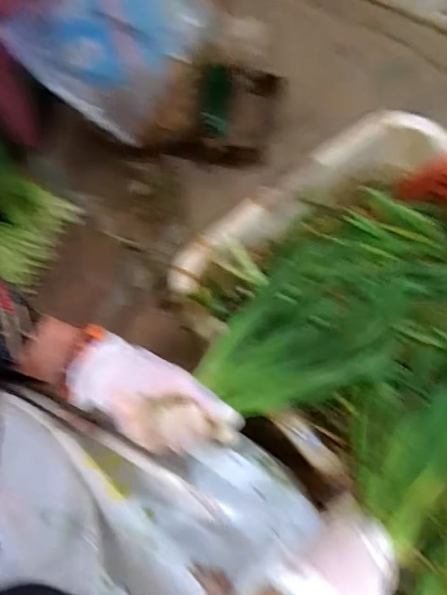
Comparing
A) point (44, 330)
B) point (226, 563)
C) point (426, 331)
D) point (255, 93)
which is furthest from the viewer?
point (255, 93)

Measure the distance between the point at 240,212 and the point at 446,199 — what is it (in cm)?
34.4

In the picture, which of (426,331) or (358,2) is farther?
(358,2)

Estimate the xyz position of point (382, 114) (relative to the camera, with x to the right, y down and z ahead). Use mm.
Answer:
(248, -284, 771)

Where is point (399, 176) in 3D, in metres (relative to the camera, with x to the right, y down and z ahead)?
(0.301, -0.205, 0.836)

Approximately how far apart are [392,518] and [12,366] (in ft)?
1.26

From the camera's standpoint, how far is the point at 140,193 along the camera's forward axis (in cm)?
119.2

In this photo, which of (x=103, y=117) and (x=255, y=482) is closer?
(x=255, y=482)

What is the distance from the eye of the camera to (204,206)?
1.21 meters

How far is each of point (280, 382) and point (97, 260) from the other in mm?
682

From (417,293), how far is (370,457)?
301 millimetres

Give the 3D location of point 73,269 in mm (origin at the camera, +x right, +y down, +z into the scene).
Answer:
(-322, -58, 1063)

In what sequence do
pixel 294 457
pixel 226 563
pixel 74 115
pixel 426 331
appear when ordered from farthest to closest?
pixel 74 115 → pixel 426 331 → pixel 294 457 → pixel 226 563

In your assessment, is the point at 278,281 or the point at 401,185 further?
the point at 401,185

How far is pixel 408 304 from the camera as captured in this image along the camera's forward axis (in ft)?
2.39

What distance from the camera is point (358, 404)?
62.7 cm

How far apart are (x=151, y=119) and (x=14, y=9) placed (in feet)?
1.07

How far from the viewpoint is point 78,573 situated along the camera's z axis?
387 mm

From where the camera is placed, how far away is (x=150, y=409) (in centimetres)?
41.8

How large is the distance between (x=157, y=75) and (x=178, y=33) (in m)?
0.11

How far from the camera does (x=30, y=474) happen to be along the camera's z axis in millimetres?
373

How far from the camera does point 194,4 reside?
104.7cm

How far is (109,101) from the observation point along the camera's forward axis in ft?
3.27
